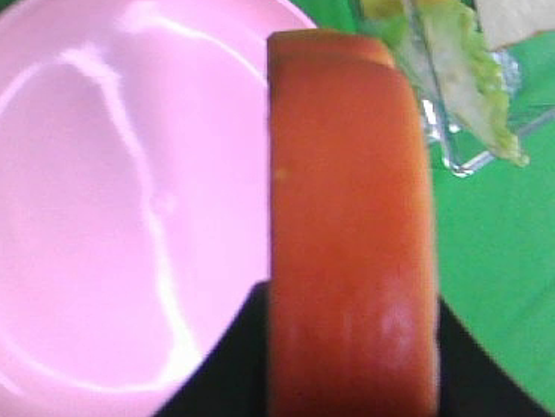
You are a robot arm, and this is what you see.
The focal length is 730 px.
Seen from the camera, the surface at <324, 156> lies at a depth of 8.3 cm.
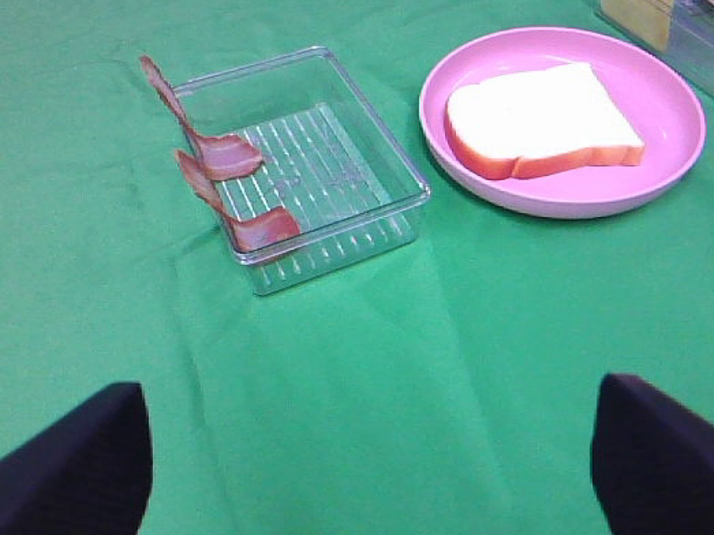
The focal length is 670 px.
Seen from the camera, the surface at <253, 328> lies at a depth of 43.0 cm.
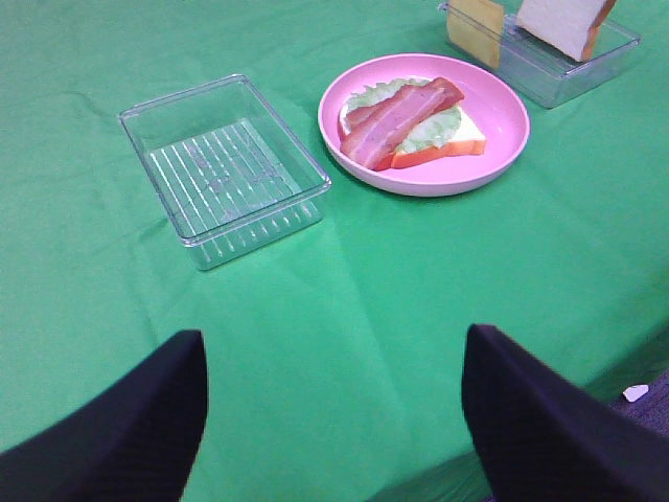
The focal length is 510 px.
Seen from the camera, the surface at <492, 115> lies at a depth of 55.1 cm.
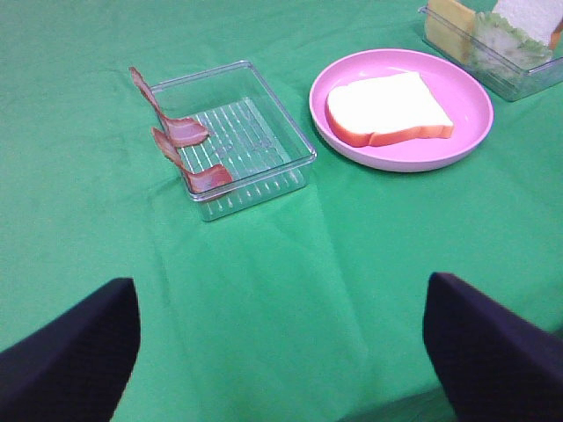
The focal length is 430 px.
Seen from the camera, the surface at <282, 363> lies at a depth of 35.1 cm.
